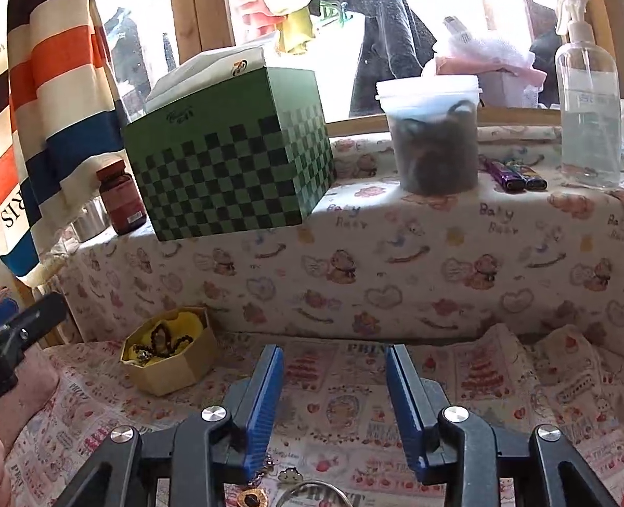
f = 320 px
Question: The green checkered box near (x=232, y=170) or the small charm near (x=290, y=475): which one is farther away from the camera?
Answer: My answer is the green checkered box.

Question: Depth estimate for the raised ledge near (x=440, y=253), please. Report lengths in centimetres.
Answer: Approximately 26.5 centimetres.

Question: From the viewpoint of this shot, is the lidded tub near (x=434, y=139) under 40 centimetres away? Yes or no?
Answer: yes

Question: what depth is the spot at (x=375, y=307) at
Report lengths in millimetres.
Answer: It's roughly 311 millimetres from the lens.

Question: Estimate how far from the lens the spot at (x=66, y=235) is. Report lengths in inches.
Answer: The camera is 17.5 inches from the spot at (x=66, y=235).

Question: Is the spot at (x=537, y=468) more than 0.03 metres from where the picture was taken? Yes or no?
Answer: yes

